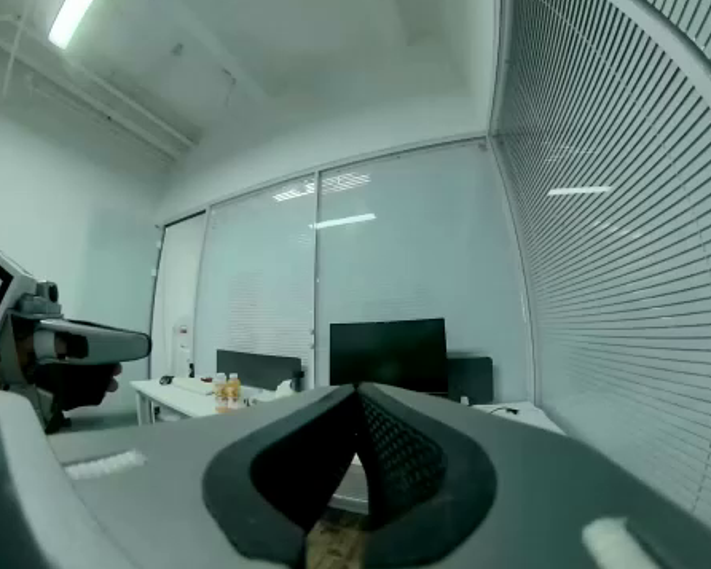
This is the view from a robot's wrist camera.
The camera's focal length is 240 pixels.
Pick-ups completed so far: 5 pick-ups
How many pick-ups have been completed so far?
5 pick-ups
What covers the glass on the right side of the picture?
It is a set of horizontal window blinds.
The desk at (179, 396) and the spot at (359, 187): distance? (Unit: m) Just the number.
1.71
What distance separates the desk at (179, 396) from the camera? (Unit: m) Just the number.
1.18
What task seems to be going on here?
A gripper is being held or moved in an office, but the exact task isn't clear.
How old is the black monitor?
Can't tell from the photo.
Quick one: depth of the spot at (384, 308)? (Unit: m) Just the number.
1.35
